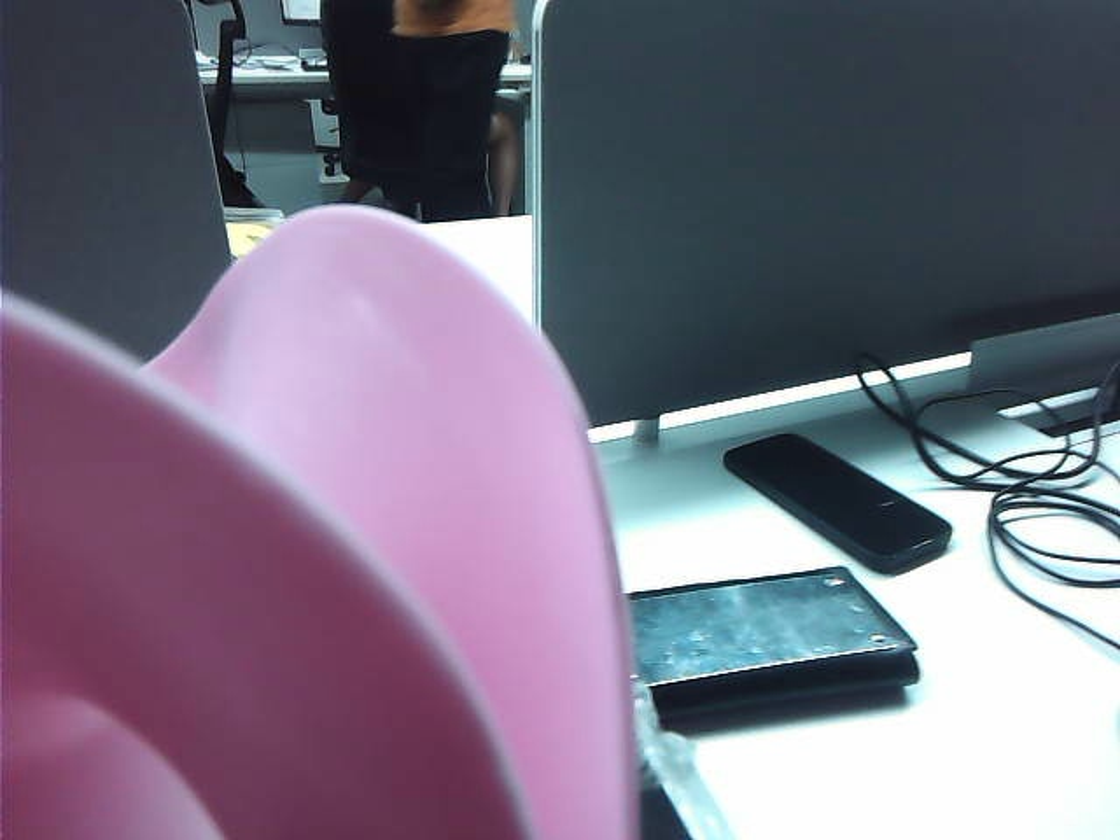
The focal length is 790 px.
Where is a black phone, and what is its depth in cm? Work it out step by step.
Position in the image: (865, 517)
Edges: (742, 446), (932, 558)
Span in the image = √((932 − 742)² + (558 − 446)²) = 221 px
Actual span ≈ 16.6 cm
Depth = focal length × actual span / span in the image = 790 × 16.6 / 221 = 59.3 cm
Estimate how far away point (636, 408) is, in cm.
65.3
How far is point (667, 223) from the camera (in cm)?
58.8
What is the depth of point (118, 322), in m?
0.47
